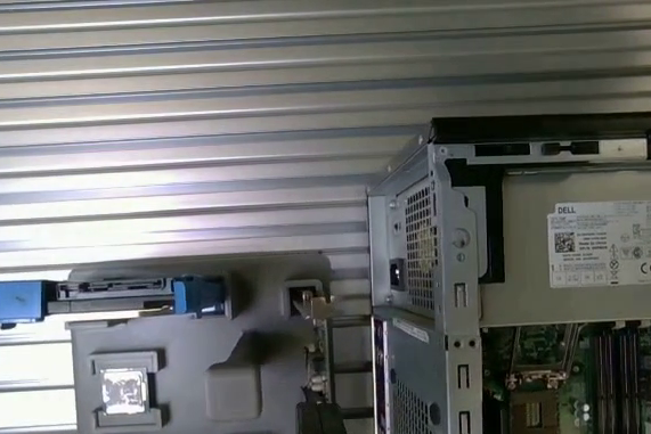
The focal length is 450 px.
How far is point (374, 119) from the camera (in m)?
0.38
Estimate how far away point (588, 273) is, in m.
0.23
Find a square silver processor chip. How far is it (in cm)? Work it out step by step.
Location: (124, 386)
Opposite edges: (101, 392), (147, 390)
Size in the image = √((147 − 101)² + (392 − 390)²) = 46 px
Actual size ≈ 3.7 cm
Depth = focal length × actual size ÷ size in the image = 450 × 3.7 ÷ 46 = 36.2 cm
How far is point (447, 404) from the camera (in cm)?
21.0
